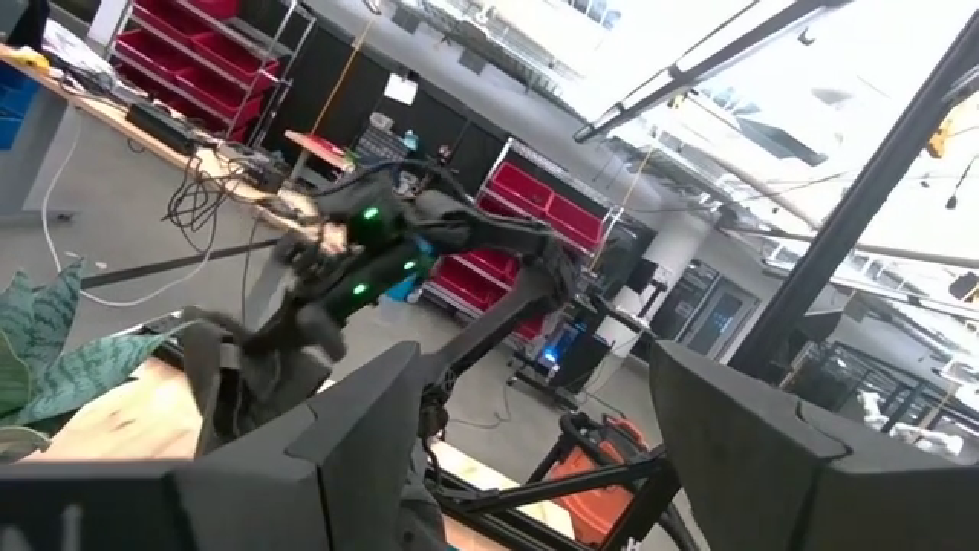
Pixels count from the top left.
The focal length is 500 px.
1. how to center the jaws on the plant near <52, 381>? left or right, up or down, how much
left: 30.0 centimeters, then down: 11.7 centimeters
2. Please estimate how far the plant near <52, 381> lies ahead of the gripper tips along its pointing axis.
~18.1 centimeters
